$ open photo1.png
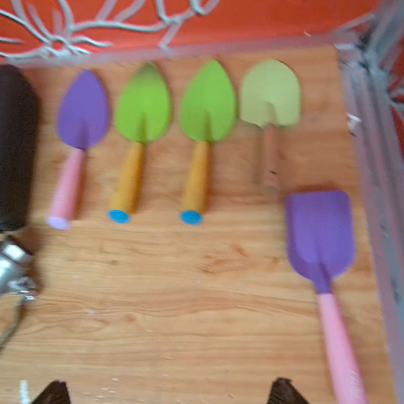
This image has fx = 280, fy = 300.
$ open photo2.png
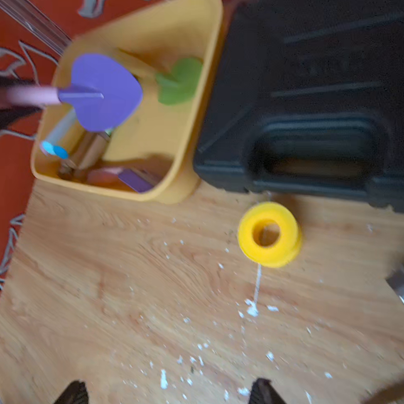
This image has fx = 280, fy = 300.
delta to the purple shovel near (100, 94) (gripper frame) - left by 0.087 m / up by 0.080 m / forward by 0.311 m
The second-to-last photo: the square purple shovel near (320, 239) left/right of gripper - right
